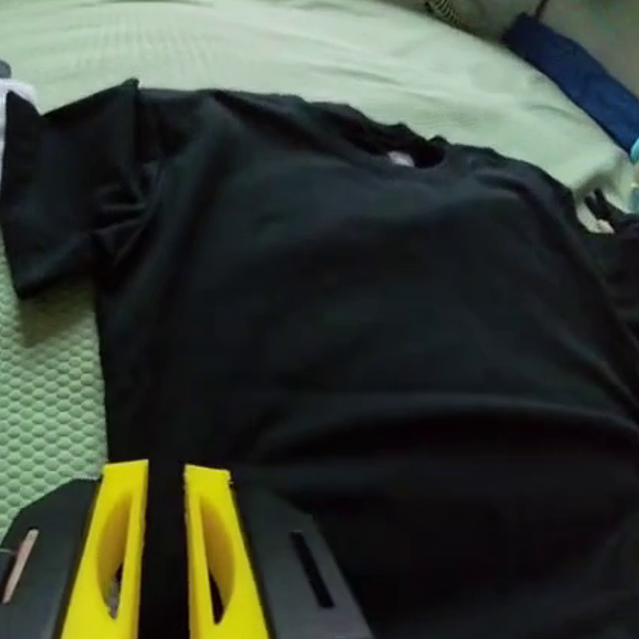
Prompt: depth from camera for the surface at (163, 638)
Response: About 149mm.

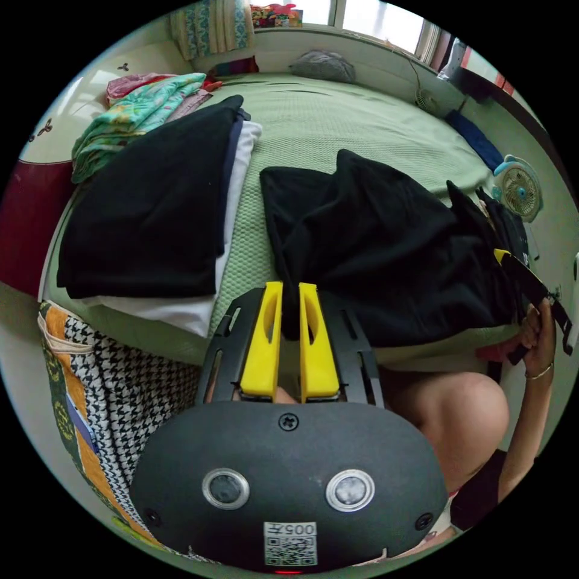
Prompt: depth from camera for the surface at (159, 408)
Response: About 325mm.

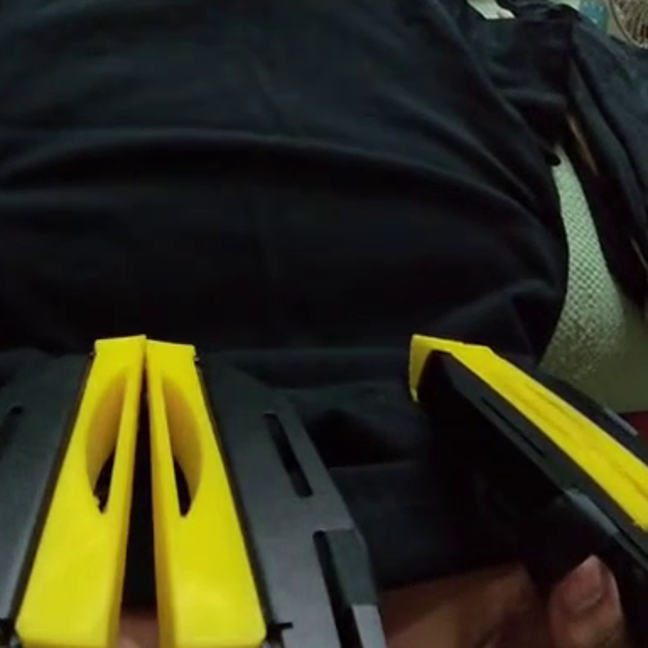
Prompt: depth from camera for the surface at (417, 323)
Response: About 299mm.

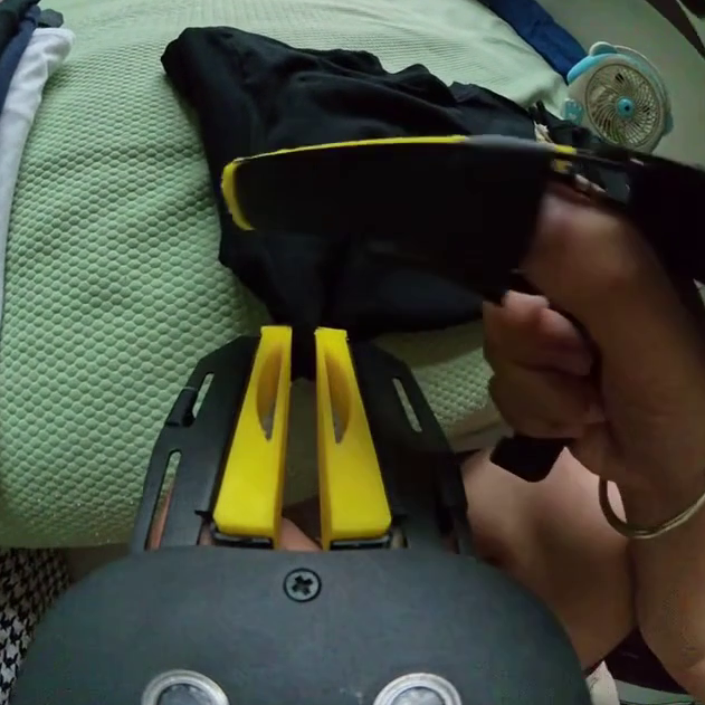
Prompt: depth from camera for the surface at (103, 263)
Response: About 144mm.

